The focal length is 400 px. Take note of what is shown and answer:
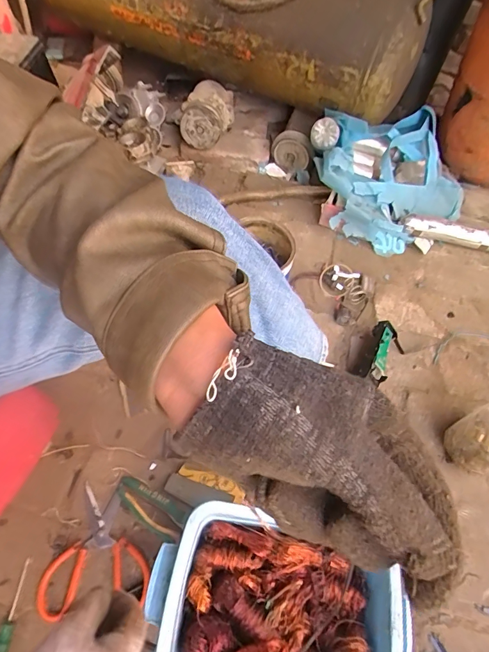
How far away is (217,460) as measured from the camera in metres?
0.177

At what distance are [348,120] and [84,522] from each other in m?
0.944

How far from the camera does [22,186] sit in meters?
0.252

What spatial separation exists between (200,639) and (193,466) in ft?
0.805

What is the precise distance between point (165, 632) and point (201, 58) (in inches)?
43.02

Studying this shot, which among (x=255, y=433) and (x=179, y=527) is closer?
(x=255, y=433)

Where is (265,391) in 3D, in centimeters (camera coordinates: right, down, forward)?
(0.8, 2.6, 15.8)

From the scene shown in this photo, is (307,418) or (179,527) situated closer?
(307,418)

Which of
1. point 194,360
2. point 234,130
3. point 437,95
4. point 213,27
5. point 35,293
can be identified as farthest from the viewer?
point 437,95

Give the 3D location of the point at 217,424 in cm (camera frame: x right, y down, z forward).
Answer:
(-1.1, 4.1, 16.6)

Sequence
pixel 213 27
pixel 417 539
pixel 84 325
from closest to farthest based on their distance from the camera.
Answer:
pixel 417 539 → pixel 84 325 → pixel 213 27

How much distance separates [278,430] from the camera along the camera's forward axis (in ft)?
0.495

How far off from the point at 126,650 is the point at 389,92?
1.017 meters

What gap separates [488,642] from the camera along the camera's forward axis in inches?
22.12

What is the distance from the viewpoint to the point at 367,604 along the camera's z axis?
0.489 metres

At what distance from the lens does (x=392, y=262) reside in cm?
90.4

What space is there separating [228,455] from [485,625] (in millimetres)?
657

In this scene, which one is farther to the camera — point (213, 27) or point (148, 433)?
point (213, 27)

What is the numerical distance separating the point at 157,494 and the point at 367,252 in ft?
2.185

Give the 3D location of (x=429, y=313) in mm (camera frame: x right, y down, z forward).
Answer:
(394, -27, 844)

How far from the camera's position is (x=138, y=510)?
61.6 cm

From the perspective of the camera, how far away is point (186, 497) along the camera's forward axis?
0.641m

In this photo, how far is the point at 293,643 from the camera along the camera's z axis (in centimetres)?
46.8
